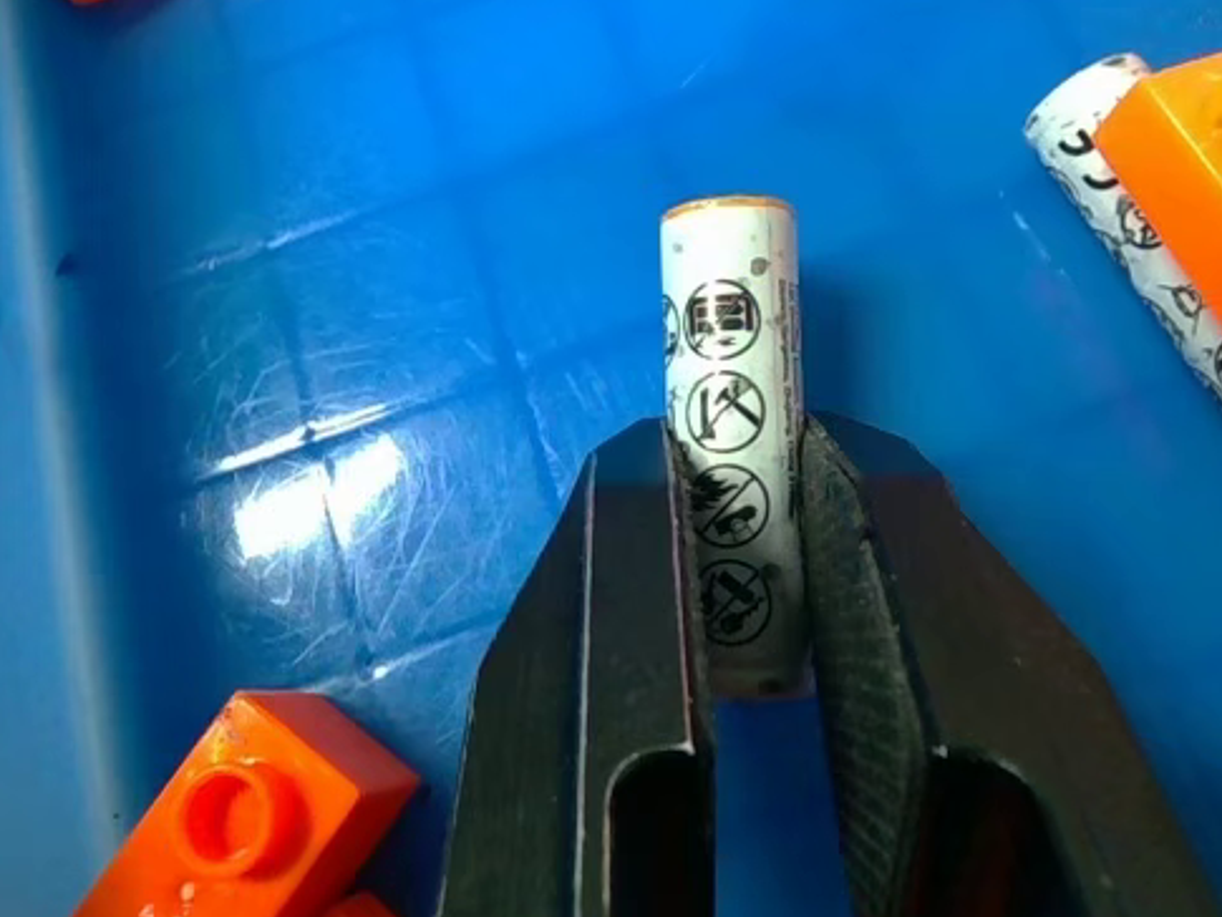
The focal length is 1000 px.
Query: Which way do you tap the white battery at 734,389, right or left in this view, to open the gap between it and the orange two-by-four brick at 285,792?
Result: Right
Query: Would swinging the camera left bring the orange two-by-four brick at 285,792 closer to the middle of the image?
Result: Yes
